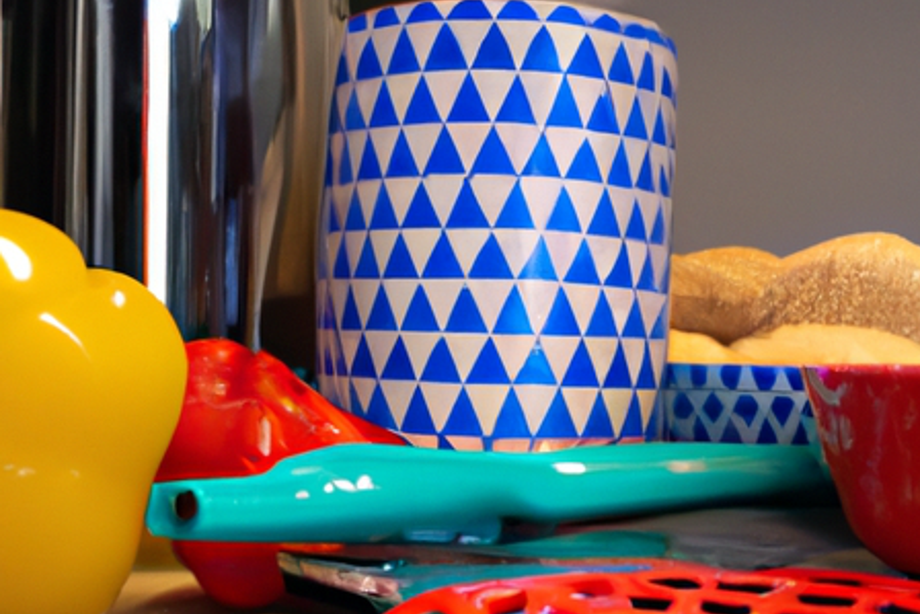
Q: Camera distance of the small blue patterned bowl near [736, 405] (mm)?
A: 679
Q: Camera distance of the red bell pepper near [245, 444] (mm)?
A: 588
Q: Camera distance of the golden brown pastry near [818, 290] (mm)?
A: 773
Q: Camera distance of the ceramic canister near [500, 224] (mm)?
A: 652
